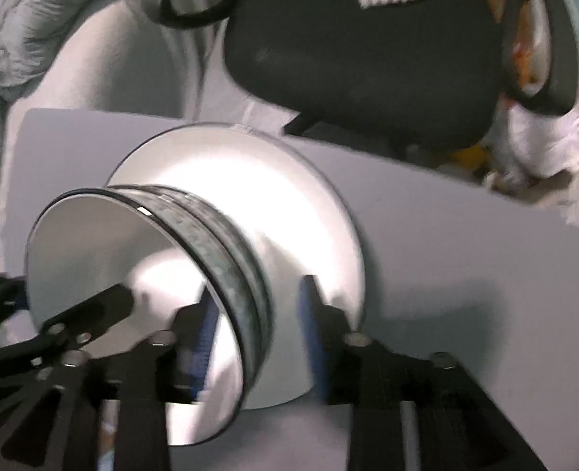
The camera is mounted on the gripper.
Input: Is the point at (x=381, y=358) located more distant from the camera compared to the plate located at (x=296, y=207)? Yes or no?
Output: no
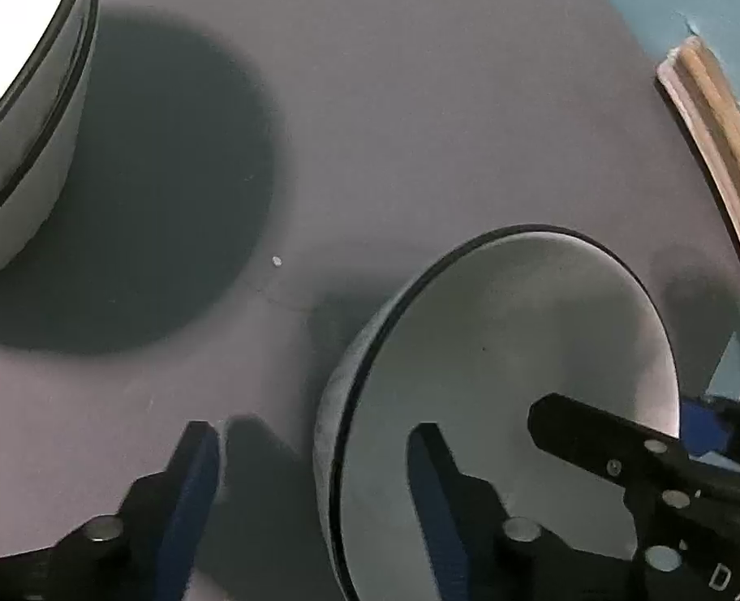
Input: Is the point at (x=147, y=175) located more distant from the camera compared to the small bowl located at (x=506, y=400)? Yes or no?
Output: no
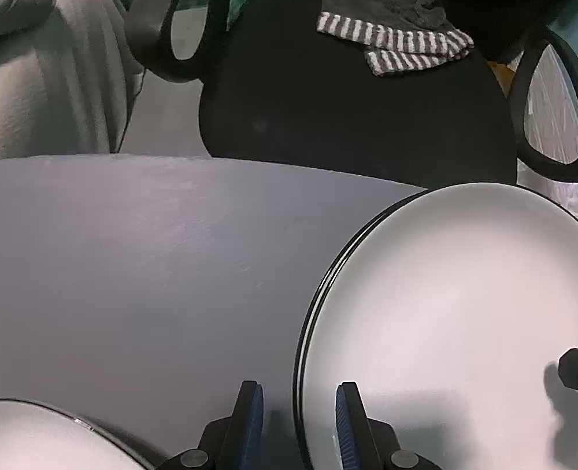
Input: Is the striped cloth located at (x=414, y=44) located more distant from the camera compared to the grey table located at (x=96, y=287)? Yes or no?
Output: yes
